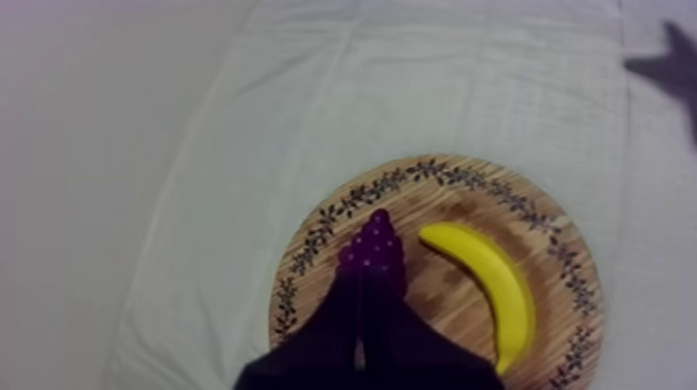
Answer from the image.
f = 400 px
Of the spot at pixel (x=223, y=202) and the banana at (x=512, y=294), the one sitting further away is the spot at pixel (x=223, y=202).
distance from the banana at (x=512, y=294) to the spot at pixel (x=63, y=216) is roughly 50.6 cm
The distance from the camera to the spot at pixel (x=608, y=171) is 34.1 cm.
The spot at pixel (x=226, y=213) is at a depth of 48.7 cm.
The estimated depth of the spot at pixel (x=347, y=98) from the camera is 47.8 cm.
